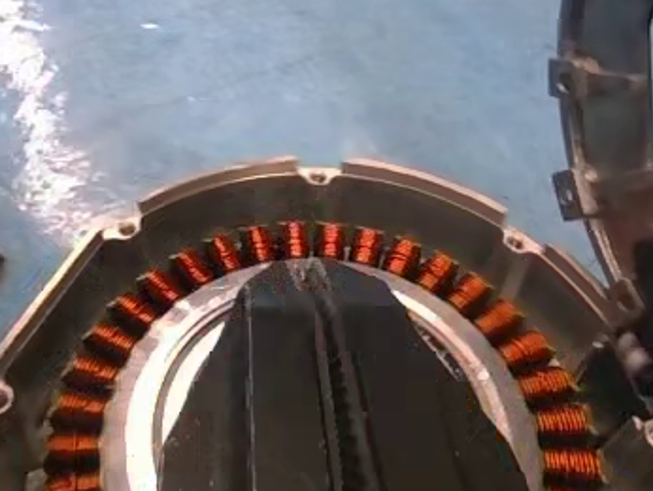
1. The point at column 55, row 142 vs the point at column 518, row 388: is the first one nearer the camera?
no
2. Depth reading at the point at column 346, row 444? Report lengths in inches. Tell me briefly.
2.6 inches.
3. What distance is the point at column 635, row 293 from the camera at? Report lengths in inches. Tell me briefly.
Its depth is about 4.5 inches.
4. When you look at this picture and think about how far things are from the camera, which would you say is nearer, the point at column 125, row 38 or the point at column 251, row 327? Tell me briefly.
Going with the point at column 251, row 327.
5. What distance separates the point at column 338, row 72 from the camera? Report lengths in inches. Tell me briefly.
That's 8.0 inches.
